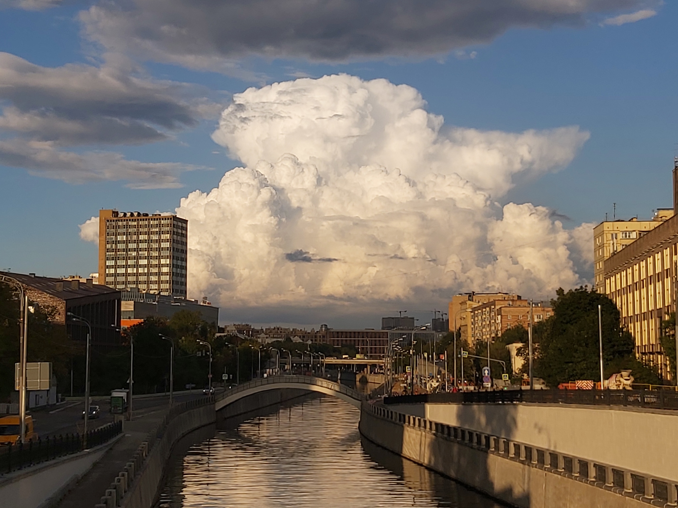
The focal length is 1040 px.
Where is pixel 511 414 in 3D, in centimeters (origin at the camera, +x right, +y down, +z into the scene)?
(1112, 1037, 6700)

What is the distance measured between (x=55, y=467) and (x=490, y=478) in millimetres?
26311

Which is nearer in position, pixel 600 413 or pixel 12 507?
pixel 12 507

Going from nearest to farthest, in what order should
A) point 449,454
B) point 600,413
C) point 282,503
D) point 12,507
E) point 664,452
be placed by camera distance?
point 12,507 → point 664,452 → point 600,413 → point 282,503 → point 449,454

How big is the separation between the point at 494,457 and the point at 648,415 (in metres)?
15.9

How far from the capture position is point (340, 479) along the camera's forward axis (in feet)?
233

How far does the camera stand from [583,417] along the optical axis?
167ft

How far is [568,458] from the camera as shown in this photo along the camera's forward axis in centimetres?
4119

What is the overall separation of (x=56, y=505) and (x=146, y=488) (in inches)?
566

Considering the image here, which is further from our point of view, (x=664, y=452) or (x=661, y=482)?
(x=664, y=452)

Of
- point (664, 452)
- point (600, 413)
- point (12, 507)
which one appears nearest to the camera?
point (12, 507)

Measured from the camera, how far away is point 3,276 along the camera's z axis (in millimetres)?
52188

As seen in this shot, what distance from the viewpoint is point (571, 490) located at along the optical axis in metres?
39.5

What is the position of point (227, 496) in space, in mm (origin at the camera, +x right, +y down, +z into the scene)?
(-6481, 14128, 60406)

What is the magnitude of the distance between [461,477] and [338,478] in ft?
35.9

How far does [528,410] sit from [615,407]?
17.4 metres

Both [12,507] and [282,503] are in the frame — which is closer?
[12,507]

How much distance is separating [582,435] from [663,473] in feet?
40.9

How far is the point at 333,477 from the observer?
7281 cm

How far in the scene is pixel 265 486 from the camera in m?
66.6

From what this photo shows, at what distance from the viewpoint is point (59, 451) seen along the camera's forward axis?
4281 cm

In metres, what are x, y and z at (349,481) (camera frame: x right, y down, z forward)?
(0.70, 15.26, 69.50)

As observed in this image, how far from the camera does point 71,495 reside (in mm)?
37812
